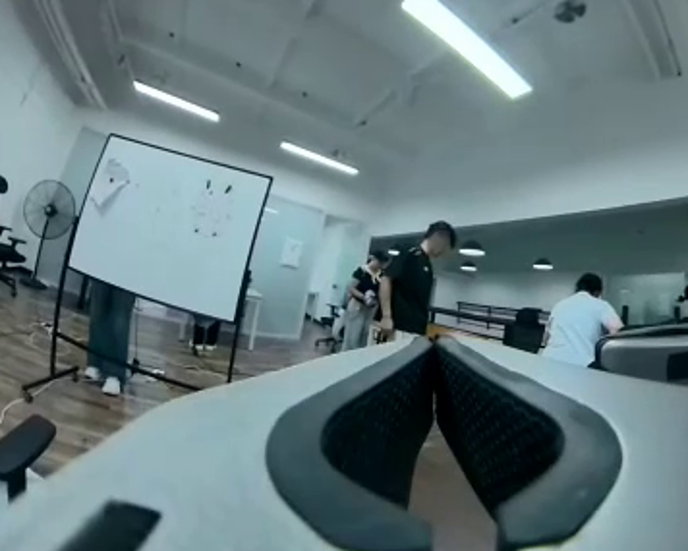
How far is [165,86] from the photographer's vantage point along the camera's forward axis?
401.6 centimetres

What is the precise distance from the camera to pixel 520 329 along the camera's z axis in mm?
2526

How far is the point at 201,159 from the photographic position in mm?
1716

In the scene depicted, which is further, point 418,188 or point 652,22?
point 418,188

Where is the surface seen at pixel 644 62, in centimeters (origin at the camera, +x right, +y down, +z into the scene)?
(274.5, -184.6, 129.8)

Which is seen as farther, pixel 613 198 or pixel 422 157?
pixel 422 157

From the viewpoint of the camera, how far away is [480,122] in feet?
10.952

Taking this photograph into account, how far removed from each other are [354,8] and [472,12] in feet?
3.867

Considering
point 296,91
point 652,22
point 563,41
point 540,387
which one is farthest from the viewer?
point 296,91

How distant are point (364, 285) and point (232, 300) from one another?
213.6cm

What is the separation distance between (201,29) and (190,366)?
3897 millimetres

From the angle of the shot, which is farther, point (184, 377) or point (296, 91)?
point (296, 91)

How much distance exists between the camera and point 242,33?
2.848 metres

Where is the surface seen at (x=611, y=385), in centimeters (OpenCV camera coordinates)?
(7.0, 3.6, 6.1)

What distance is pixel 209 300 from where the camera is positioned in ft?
5.747

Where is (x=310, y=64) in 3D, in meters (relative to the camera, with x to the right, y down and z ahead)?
(-0.574, -2.631, 3.189)

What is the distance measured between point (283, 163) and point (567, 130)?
14.465 ft

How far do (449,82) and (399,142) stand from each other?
5.988ft

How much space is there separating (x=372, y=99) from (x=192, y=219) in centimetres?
307.1

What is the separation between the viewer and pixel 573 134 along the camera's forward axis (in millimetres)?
2204

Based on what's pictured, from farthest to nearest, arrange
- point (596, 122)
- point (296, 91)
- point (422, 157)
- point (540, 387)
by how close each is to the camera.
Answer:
point (422, 157), point (296, 91), point (596, 122), point (540, 387)

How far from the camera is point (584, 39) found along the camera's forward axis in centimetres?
143.9

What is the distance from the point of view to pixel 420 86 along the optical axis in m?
2.998
